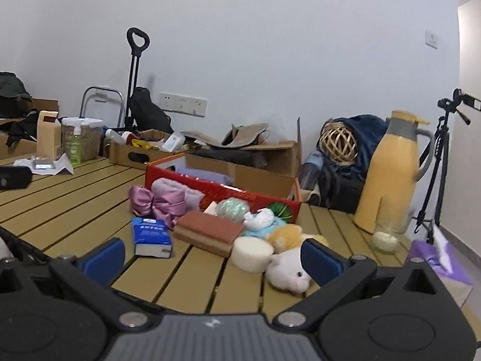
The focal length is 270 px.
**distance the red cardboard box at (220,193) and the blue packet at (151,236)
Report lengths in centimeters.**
Roughly 19.7 centimeters.

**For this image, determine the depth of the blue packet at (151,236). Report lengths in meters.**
0.364 meters.

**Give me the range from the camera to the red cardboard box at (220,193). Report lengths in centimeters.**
Roughly 52.6 centimeters.

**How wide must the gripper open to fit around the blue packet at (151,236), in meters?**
Looks like 0.054 meters.

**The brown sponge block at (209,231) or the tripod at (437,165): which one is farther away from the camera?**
That would be the tripod.

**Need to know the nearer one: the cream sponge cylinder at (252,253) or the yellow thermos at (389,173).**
That's the cream sponge cylinder.

